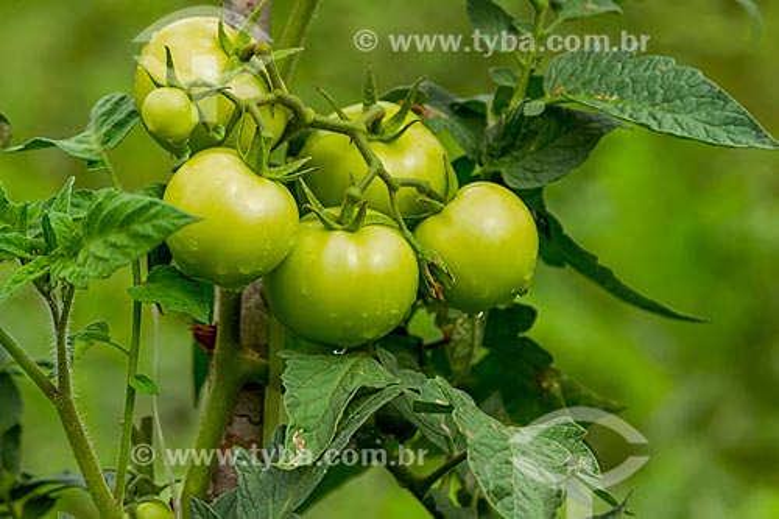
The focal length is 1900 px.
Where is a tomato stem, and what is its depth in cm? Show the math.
Position in the image: (130, 391)
Edges: (120, 504), (139, 261)
Span in pixels = sqrt((139 - 120)^2 + (504 - 261)^2) = 244 px
Physical span: about 10.1 cm
Distance from the camera = focal length * physical span / span in pixels = 1900 * 10.1 / 244 = 78.6 cm
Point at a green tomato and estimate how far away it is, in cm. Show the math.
Position in the image: (343, 284)
Edges: (268, 298), (418, 270)
Span in pixels = sqrt((418 - 268)^2 + (298 - 270)^2) = 153 px
Physical span: about 6.3 cm
Distance from the camera = focal length * physical span / span in pixels = 1900 * 6.3 / 153 = 78.2 cm
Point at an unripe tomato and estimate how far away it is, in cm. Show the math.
Position in the image: (391, 156)
Edges: (299, 155), (454, 172)
Span in pixels = sqrt((454 - 299)^2 + (172 - 155)^2) = 156 px
Physical span: about 6.8 cm
Distance from the camera = focal length * physical span / span in pixels = 1900 * 6.8 / 156 = 82.8 cm
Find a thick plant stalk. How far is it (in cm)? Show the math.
Position in the image: (248, 393)
Edges: (226, 491), (260, 282)
Span in pixels = sqrt((260 - 226)^2 + (491 - 282)^2) = 212 px
Physical span: about 9.6 cm
Distance from the camera = focal length * physical span / span in pixels = 1900 * 9.6 / 212 = 86.0 cm
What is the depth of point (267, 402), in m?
0.87
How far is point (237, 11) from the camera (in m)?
0.88
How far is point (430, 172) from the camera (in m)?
0.83
